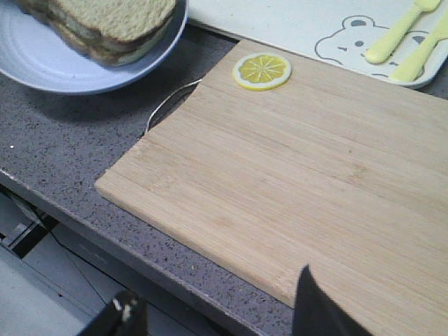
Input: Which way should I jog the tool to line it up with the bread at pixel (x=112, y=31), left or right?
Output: left
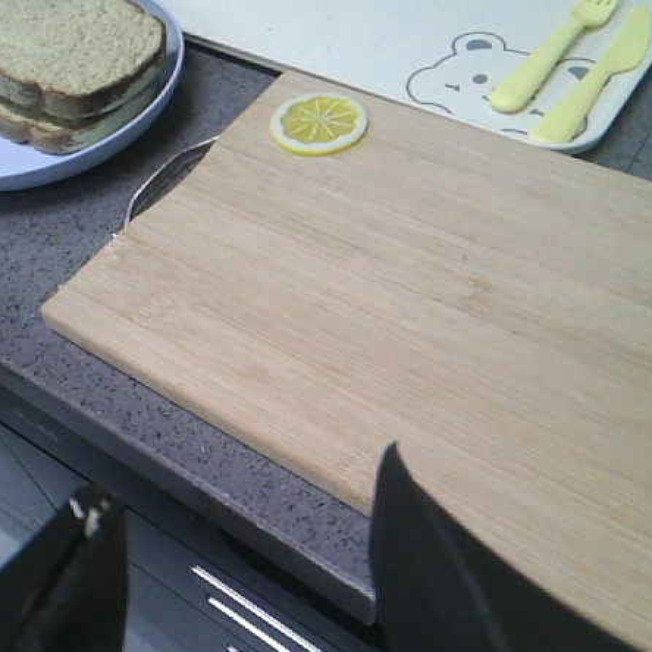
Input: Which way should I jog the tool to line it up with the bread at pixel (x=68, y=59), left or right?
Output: left
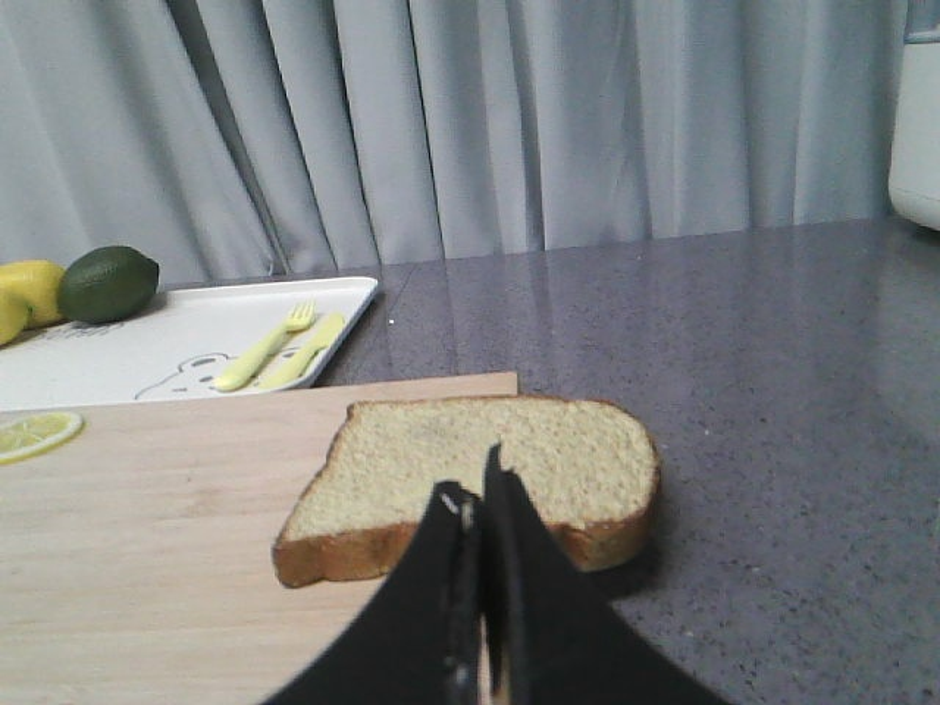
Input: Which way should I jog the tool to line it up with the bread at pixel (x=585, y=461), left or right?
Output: right
